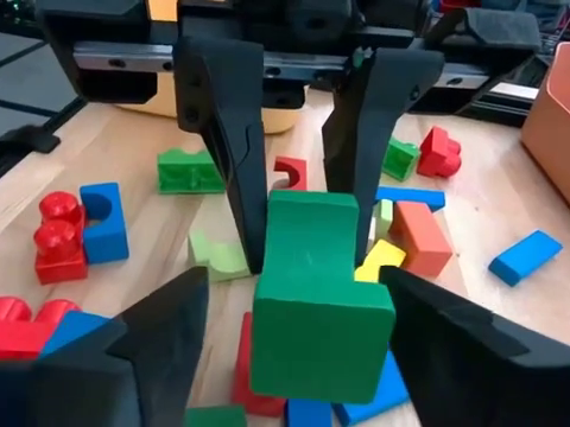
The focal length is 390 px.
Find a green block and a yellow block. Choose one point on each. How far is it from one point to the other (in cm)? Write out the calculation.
Green block: at (323, 314), depth ≈ 8.2 cm
Yellow block: at (387, 255), depth ≈ 30.9 cm
Gap in the image plane ≈ 9.1 cm
Depth gap = 30.9 − 8.2 = 22.7 cm
Distance = √(gap in the image plane² + depth gap²) = √(9.1² + 22.7²) = 24.5 cm
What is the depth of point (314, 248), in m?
0.12
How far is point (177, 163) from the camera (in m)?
0.34
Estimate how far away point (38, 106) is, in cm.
205.0
